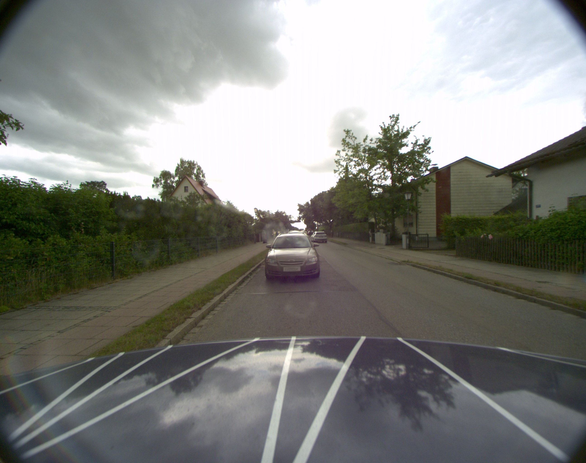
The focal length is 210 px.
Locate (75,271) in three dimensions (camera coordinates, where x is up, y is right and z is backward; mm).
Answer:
(-909, -5273, -4954)

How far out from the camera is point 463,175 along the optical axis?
21134 millimetres

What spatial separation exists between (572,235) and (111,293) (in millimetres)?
12785

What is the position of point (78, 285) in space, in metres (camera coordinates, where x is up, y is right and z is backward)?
(-1.25, -5.22, -4.97)

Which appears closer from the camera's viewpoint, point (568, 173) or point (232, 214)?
point (568, 173)

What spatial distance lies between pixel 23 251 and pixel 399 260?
13281 millimetres

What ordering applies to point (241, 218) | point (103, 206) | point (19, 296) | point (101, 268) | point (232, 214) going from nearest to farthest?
1. point (19, 296)
2. point (101, 268)
3. point (103, 206)
4. point (232, 214)
5. point (241, 218)

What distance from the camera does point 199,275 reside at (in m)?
7.32

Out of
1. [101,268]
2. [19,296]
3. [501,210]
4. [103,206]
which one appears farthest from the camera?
[501,210]

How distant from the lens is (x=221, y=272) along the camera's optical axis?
786 centimetres

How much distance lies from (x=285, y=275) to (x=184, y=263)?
5.94m

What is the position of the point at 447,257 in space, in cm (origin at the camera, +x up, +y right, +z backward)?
(-127, 822, -1101)

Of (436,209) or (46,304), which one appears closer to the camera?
(46,304)

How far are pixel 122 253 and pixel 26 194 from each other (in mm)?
2545

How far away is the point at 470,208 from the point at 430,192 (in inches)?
172

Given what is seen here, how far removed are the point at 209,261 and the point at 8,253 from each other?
6744 millimetres

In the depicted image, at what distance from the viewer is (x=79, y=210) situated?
252 inches

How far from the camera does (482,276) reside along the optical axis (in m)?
6.74

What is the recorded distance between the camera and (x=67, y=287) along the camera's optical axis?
15.4 feet

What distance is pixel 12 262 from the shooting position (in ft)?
13.5

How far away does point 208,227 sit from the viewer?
13.0 meters

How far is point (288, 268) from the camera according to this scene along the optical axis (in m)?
5.78
